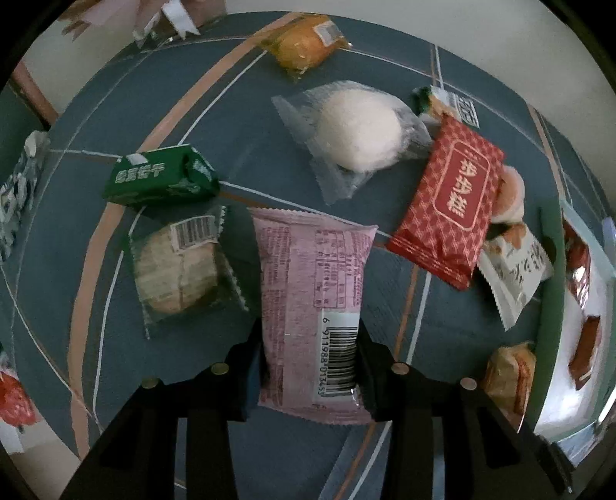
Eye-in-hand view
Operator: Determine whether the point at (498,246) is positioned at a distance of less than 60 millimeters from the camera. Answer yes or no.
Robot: no
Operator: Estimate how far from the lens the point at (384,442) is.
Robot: About 108 millimeters.
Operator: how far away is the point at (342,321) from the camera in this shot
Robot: Roughly 88 millimeters.
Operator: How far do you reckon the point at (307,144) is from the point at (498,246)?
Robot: It comes to 138 millimeters.
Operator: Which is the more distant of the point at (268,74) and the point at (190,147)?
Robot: The point at (268,74) sits farther back.
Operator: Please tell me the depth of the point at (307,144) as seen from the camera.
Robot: Roughly 119 millimeters from the viewpoint.
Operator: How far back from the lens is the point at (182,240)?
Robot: 112 millimeters.
